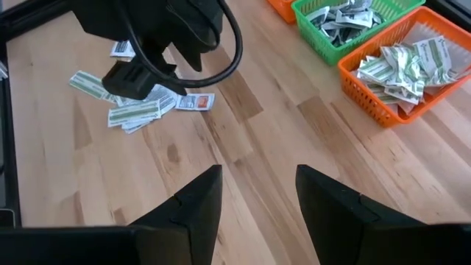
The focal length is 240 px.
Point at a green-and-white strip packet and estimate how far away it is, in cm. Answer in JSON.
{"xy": [144, 111], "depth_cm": 39.0}
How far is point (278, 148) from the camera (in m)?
0.34
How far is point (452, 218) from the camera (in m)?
0.27
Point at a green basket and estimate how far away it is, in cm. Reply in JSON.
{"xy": [331, 54], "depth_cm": 33.9}
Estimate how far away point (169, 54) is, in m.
0.44
